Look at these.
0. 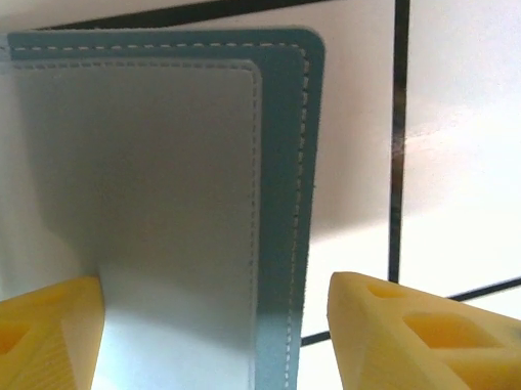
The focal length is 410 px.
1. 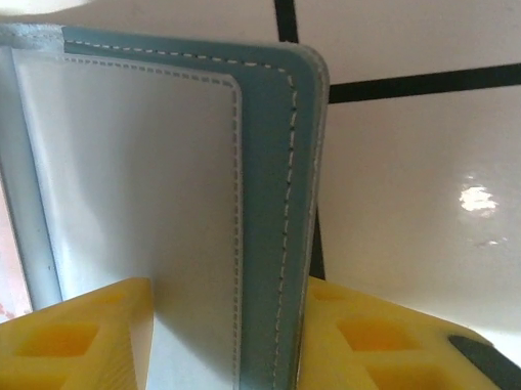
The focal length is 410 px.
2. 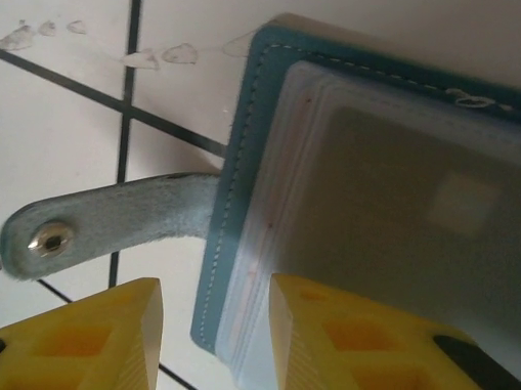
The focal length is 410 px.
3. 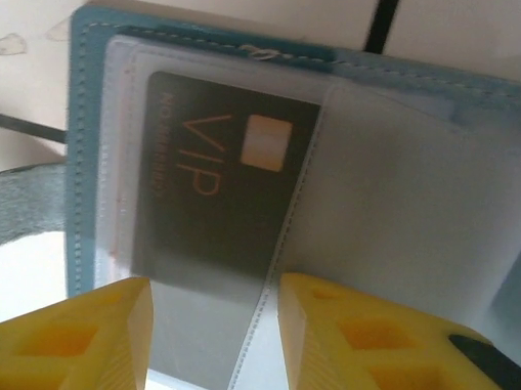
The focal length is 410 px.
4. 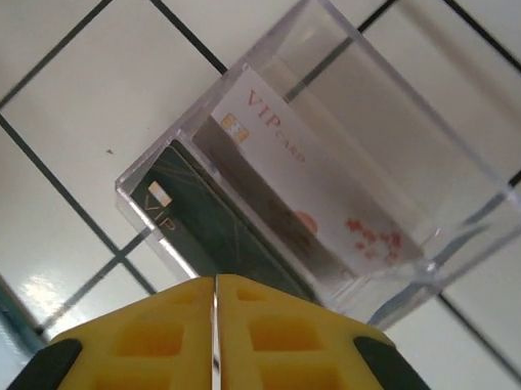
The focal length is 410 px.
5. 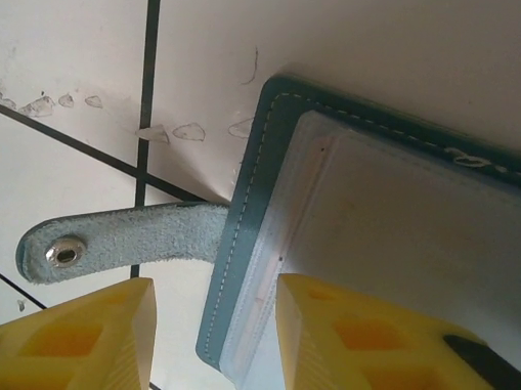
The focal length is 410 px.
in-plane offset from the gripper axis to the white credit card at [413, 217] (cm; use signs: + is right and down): [+4, -2]
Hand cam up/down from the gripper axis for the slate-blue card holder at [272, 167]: up
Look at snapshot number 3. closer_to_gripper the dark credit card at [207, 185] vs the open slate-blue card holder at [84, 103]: dark credit card
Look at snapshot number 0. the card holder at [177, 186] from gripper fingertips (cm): 3
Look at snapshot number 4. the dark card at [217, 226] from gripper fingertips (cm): 5
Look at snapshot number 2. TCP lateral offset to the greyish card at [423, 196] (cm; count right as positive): +4
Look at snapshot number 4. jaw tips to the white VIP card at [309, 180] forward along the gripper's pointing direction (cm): 6
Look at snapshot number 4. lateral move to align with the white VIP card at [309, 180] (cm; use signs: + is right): +3
